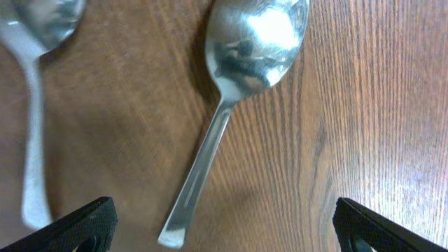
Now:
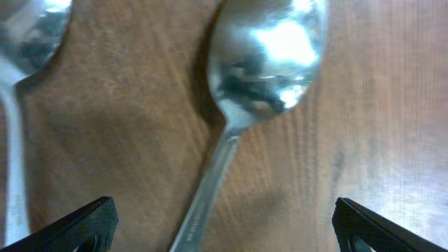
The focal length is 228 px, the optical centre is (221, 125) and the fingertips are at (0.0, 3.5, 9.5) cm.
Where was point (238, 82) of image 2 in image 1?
[231, 61]
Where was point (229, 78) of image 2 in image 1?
[223, 56]
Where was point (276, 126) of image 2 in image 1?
[265, 102]
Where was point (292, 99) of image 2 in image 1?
[277, 76]
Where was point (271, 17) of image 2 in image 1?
[261, 2]
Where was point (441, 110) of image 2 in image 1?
[411, 94]
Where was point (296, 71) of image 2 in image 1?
[281, 53]
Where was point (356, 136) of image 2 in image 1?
[336, 114]
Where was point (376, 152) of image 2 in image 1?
[355, 130]
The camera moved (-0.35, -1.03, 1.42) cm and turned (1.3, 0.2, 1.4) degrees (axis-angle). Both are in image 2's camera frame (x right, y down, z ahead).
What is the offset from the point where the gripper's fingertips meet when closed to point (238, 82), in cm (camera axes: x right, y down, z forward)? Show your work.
Match in image 1: (231, 61)
Lens distortion: small
With the camera's turn undone = (231, 61) rotated by (-1.3, -0.2, -1.4) degrees = (229, 66)
Disparity in y = 66 − 82 = -16 px
Pixels from centre = 66 − 125 = -59 px
Depth = (focal length × move down − pixels from centre × move ahead) / disparity = (228 × (-1.03) − (-59) × 1.42) / (-16) = (-234.84 − (-83.78)) / (-16) = -151.06 / (-16) = 9.4 cm
Right of the camera = (x − centre x) × depth / focal length = (238 − 221) × 9.4 / 228 = 0.7 cm
Down from the camera = (y − centre y) × depth / focal length = (82 − 125) × 9.4 / 228 = -1.8 cm
From the fingertips = (right, down, depth) − fingertips = (0.7, -1.8, 9.4) − (0.0, 3.5, 9.5) = (0.7, -5.3, -0.1) cm
Between the fingers? no
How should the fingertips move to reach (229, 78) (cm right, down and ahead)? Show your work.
Match in image 1: (223, 56)
Lens distortion: small
With the camera's turn undone = (223, 56) rotated by (-1.3, -0.2, -1.4) degrees = (221, 62)
Disparity in y = 62 − 78 = -16 px
Pixels from centre = 62 − 125 = -63 px
Depth = (focal length × move down − pixels from centre × move ahead) / disparity = (228 × (-1.03) − (-63) × 1.42) / (-16) = (-234.84 − (-89.46)) / (-16) = -145.38 / (-16) = 9.1 cm
Right of the camera = (x − centre x) × depth / focal length = (229 − 221) × 9.1 / 228 = 0.3 cm
Down from the camera = (y − centre y) × depth / focal length = (78 − 125) × 9.1 / 228 = -1.9 cm
From the fingertips = (right, down, depth) − fingertips = (0.3, -1.9, 9.1) − (0.0, 3.5, 9.5) = (0.3, -5.4, -0.4) cm
Between the fingers? no
